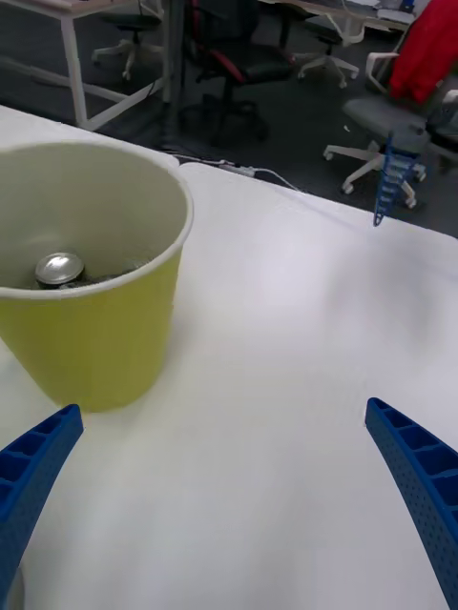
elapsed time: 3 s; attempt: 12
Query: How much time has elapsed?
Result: The elapsed time is 3 seconds.
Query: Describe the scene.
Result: A yellow-green bin with a silver-topped object inside stands on a white table, with blue gripper fingers at the edges of the view. Behind the table are office chairs on a dark floor, and something red is draped over one of them.
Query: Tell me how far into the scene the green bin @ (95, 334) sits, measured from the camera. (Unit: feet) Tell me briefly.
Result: 1 ft from the camera.
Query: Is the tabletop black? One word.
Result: No
